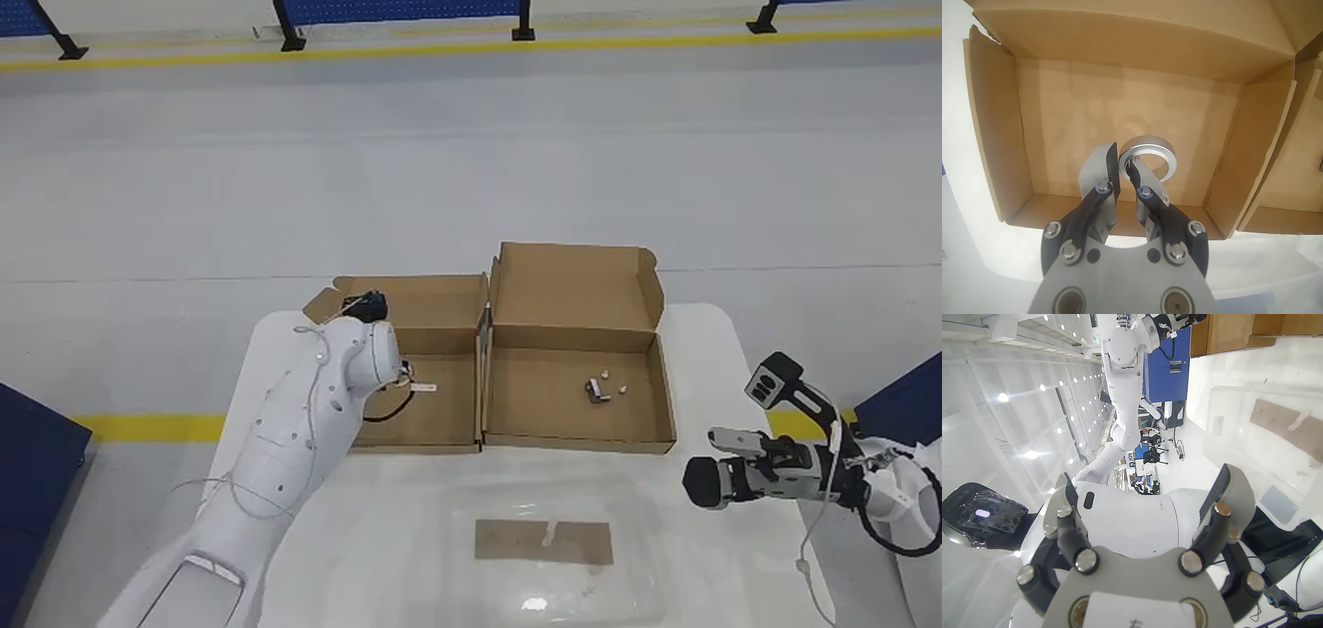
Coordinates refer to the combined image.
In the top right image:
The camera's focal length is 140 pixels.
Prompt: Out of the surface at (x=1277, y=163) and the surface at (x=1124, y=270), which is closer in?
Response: The surface at (x=1124, y=270).

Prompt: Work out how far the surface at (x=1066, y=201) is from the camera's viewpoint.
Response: 23.0 cm.

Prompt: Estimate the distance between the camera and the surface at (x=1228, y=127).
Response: 20.4 cm.

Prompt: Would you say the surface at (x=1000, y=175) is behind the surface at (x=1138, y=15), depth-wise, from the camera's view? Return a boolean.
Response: True

